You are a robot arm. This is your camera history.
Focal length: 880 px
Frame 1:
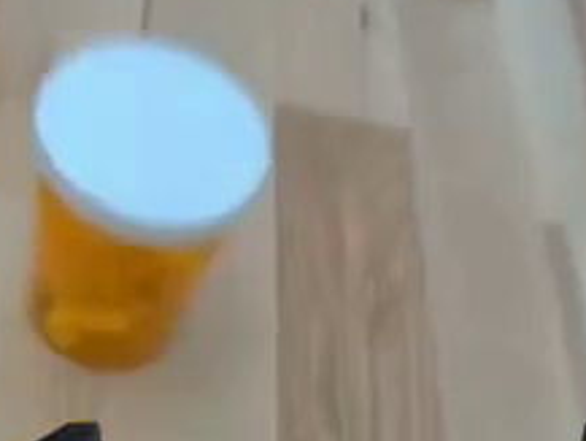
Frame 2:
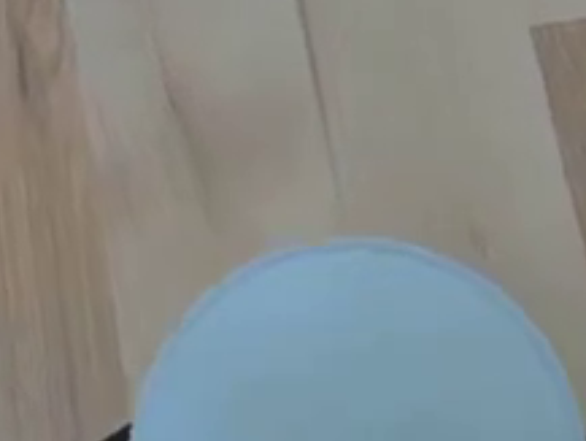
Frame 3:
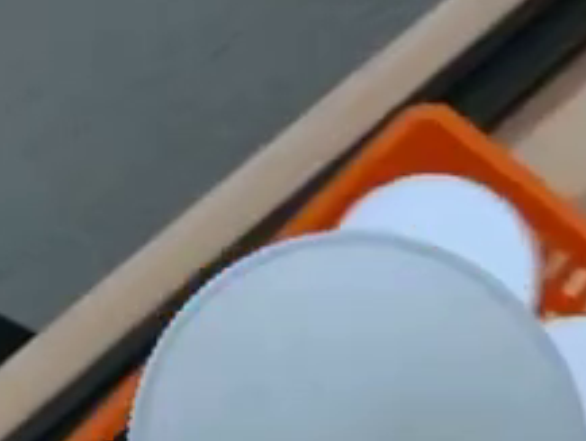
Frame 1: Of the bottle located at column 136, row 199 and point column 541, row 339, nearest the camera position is the bottle located at column 136, row 199.
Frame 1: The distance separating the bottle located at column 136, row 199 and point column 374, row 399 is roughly 3.9 inches.
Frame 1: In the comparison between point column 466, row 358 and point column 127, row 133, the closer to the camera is point column 127, row 133.
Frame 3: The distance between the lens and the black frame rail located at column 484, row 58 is 10.4 inches.
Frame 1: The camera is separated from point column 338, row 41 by 12.1 inches.
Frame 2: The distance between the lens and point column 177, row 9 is 6.8 inches.
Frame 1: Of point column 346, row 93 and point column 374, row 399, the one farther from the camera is point column 346, row 93.
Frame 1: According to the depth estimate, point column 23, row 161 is 9.2 inches from the camera.
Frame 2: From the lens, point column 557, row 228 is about 6.5 inches away.
